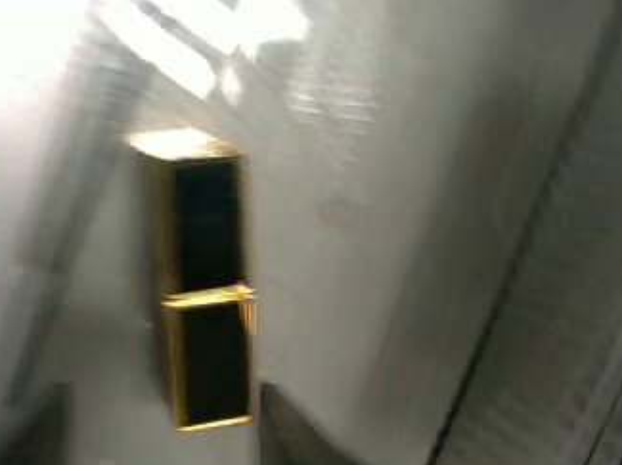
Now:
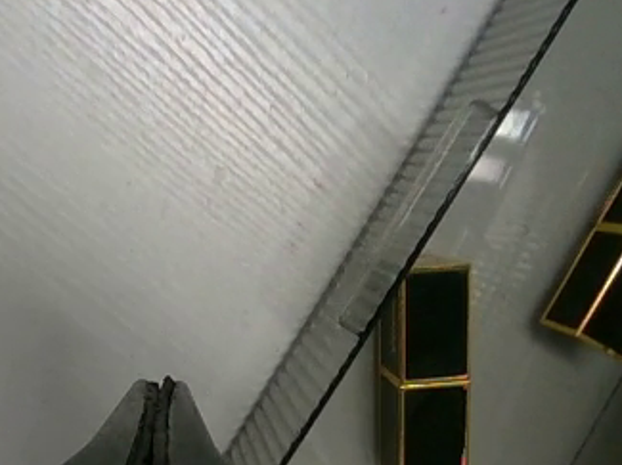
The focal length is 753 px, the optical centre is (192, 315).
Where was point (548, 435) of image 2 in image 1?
[351, 333]
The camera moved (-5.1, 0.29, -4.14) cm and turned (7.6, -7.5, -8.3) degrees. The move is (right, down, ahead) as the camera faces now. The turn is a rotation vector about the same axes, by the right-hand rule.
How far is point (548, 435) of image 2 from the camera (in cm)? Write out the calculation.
In image 1: (351, 333)
Lens distortion: small
With the camera's turn undone = (351, 333) rotated by (-7.6, 7.5, 8.3) degrees = (448, 468)
Parallax in x = 448 − 548 = -100 px
Pixels from centre = 448 − 192 = 256 px
Depth = (focal length × move right − pixels from centre × move ahead) / parallax = (753 × (-5.1) − 256 × (-4.14)) / (-100) = (-3840.3 − (-1059.84)) / (-100) = -2780.46 / (-100) = 27.8 cm
